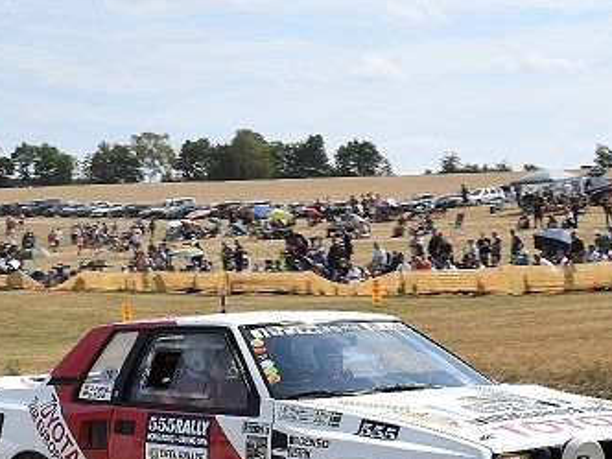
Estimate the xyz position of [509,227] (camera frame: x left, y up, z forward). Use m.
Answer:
(-7.84, 0.07, 58.56)

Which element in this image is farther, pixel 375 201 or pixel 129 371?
pixel 375 201

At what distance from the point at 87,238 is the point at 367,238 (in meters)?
16.2

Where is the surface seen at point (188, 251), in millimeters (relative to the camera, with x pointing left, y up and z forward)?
(3752, -710, 48453)

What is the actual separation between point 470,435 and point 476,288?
2687cm

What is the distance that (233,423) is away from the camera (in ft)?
27.3

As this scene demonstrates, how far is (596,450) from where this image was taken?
7.37 meters

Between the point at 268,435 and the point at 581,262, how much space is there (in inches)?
1101

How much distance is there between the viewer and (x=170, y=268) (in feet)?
155

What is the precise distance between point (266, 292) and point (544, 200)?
2554cm

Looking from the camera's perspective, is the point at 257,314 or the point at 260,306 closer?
the point at 257,314

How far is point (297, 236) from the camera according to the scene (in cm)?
4135

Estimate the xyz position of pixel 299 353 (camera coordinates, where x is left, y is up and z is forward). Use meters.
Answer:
(0.04, -0.70, 8.61)

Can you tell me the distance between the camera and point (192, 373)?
8840 mm

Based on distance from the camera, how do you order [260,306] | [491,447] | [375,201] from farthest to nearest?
[375,201] → [260,306] → [491,447]

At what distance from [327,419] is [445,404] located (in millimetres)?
634

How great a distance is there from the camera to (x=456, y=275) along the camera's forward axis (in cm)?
3451

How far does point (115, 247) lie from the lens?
66.2 metres

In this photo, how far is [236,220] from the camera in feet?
252

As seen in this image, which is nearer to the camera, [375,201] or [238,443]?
[238,443]

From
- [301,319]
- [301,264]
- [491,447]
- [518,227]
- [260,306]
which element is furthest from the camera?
[518,227]

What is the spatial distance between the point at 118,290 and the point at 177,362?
33099mm
